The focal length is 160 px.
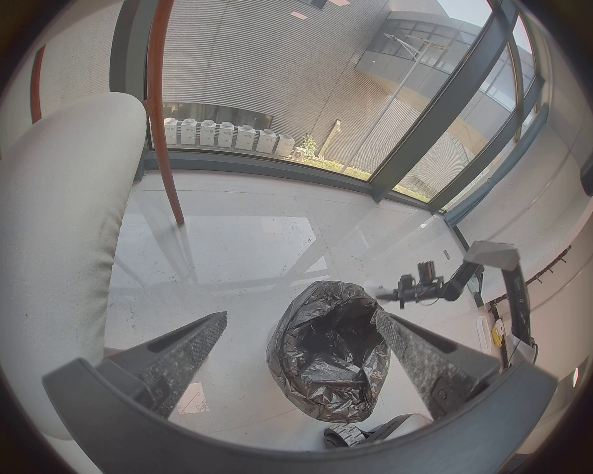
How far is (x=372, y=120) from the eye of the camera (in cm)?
73.1

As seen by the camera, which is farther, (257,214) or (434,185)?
(434,185)

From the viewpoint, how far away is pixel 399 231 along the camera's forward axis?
1.043 meters

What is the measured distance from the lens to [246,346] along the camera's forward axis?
36.8 cm

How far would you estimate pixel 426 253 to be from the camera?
107.4 centimetres

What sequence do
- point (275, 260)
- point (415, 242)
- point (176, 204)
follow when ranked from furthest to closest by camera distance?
point (415, 242), point (275, 260), point (176, 204)

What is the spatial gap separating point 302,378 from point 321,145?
961 mm

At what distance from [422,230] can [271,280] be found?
1510mm

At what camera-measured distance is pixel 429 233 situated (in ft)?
4.402

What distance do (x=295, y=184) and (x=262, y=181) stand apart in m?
0.184

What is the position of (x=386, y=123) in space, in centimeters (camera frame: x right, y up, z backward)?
(53.9, 67.8, -76.0)

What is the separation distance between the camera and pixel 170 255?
1.367 ft

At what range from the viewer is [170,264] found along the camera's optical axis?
0.402 meters

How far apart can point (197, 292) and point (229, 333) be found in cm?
14.3

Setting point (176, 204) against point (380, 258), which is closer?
point (176, 204)

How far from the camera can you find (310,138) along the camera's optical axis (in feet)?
2.510

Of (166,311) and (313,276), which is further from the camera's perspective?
(313,276)

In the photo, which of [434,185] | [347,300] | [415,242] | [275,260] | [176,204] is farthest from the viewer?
[434,185]

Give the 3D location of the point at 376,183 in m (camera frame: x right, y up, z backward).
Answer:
(0.610, 0.407, -1.103)

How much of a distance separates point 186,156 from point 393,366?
1.256 meters

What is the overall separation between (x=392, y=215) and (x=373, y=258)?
0.599 meters

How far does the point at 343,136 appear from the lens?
79.7 centimetres

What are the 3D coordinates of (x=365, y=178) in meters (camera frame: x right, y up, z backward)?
(0.529, 0.446, -1.134)
